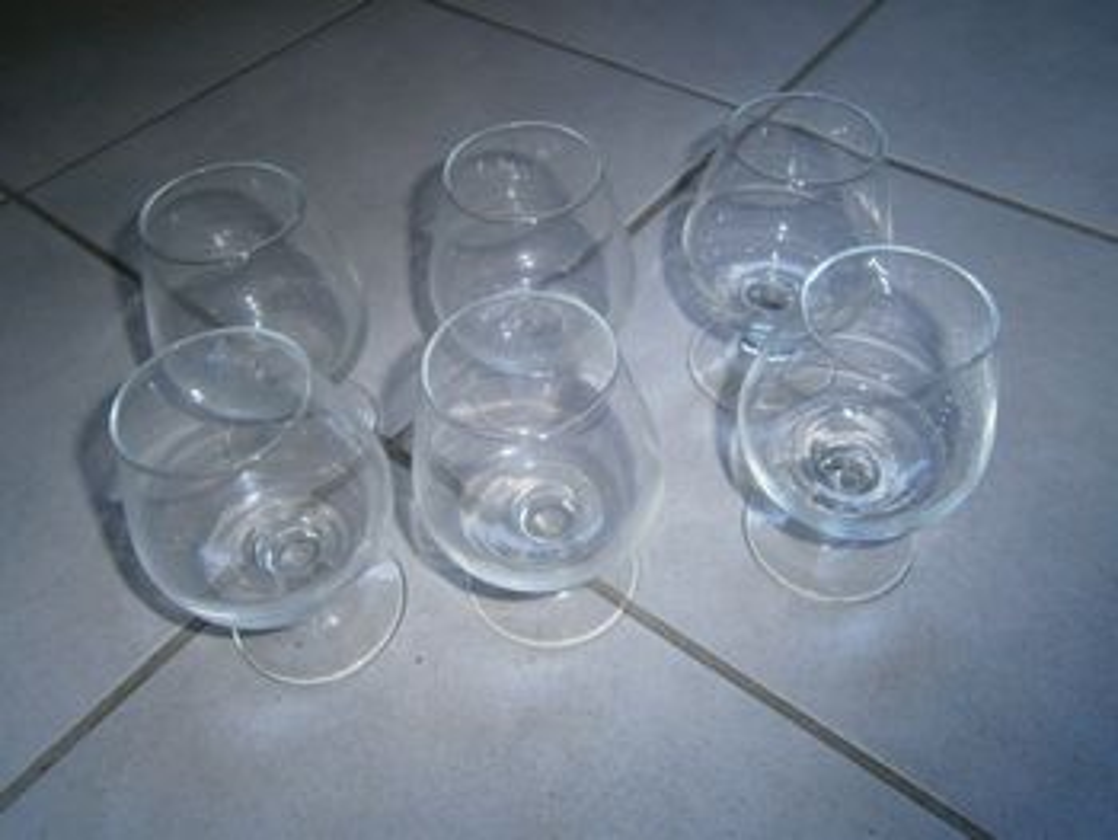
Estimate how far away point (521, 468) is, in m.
0.254
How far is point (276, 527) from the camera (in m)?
0.249
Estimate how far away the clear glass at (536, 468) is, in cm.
29.6
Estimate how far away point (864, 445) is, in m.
0.260
